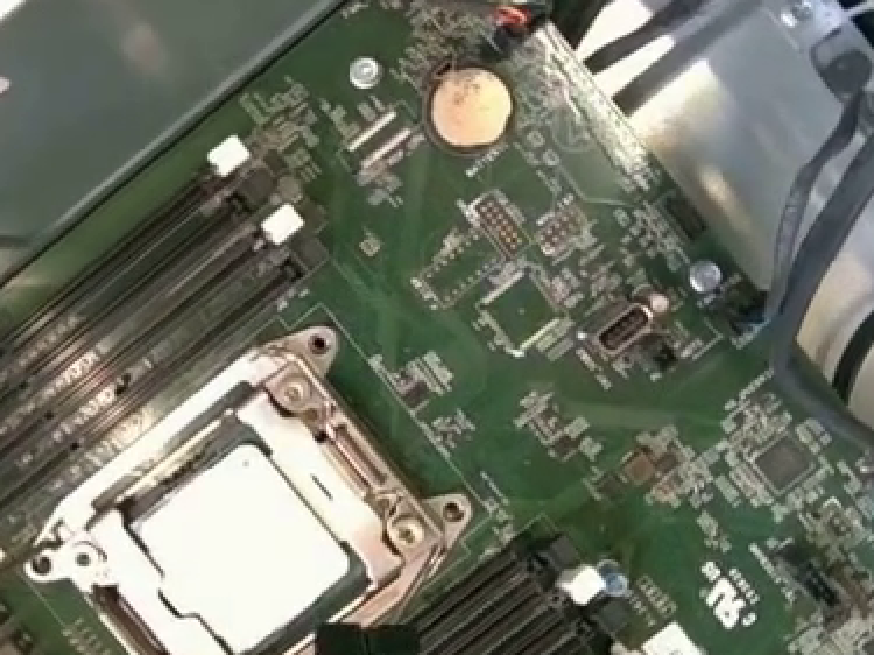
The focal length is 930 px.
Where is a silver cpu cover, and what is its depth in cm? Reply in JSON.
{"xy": [252, 520], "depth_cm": 23.4}
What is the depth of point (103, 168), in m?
0.219
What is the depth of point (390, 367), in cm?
23.9
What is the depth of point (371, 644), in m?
0.135
